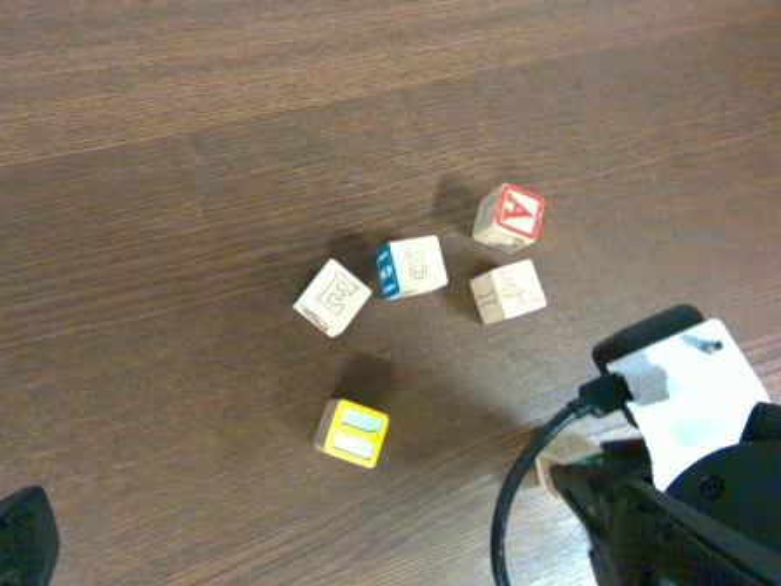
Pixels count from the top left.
Operator: Would you mind estimating how wide the yellow-faced cube is? [centimeters]
Robot: 3.5
Operator: Am I right that the pale block near (x=332, y=299) is wider than 2 cm? Write 1 for yes and 0 for no.
Robot: 1
Operator: Could you tell me how far apart the yellow-faced cube near (x=353, y=428) and the pale block near (x=332, y=299) really are? [centimeters]
Robot: 7.2
